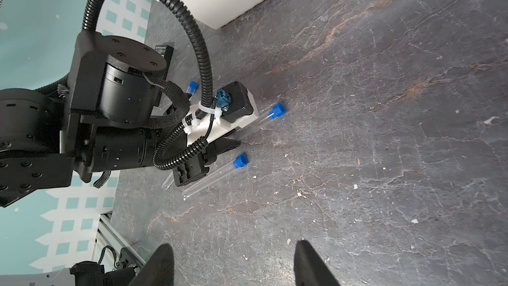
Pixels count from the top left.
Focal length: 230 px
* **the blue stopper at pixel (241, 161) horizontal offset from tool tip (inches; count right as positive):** 0.5
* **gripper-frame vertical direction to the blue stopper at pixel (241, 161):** down
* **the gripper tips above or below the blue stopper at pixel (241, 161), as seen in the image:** below
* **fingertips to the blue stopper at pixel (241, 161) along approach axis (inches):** 9.0
